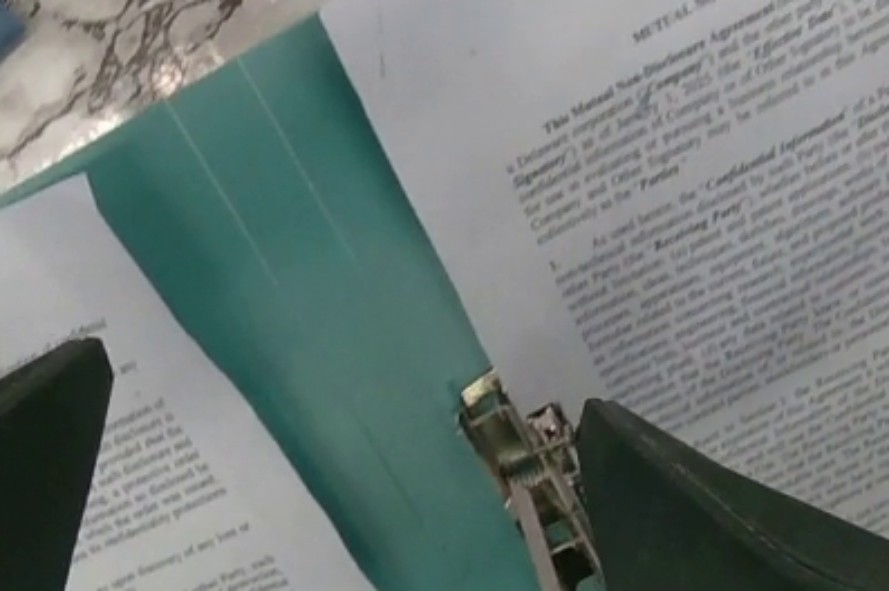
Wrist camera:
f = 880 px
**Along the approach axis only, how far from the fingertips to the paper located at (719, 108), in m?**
About 0.105m.

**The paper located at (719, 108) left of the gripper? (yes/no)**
No.

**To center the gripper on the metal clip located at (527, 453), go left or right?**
Right.

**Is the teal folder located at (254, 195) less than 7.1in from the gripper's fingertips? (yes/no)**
Yes.

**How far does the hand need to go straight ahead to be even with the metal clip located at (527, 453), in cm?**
About 4.7cm.

